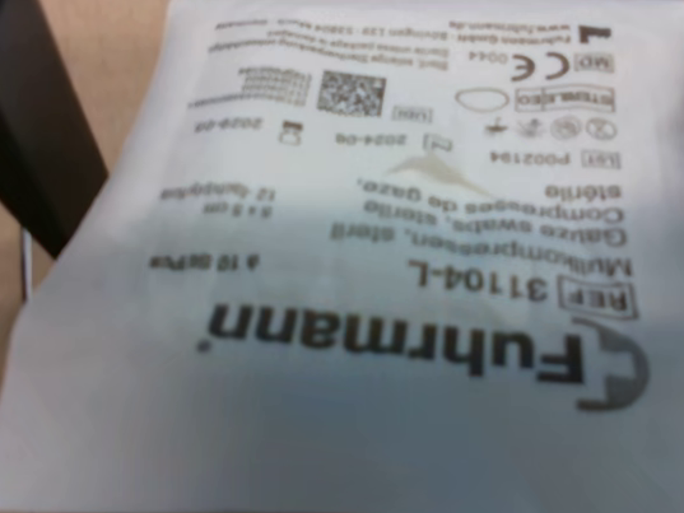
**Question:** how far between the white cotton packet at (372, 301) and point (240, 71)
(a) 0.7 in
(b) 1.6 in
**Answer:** b

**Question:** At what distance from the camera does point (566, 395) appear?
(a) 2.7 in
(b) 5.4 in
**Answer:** a

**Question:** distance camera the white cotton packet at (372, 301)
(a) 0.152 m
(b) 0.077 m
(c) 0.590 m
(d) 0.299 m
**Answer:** b

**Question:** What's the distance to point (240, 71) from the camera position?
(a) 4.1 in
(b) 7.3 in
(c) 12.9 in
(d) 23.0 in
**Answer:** a

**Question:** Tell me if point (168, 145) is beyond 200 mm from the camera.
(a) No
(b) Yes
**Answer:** a

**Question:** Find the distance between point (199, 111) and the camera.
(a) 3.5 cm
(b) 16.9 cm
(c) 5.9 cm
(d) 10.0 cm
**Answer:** d

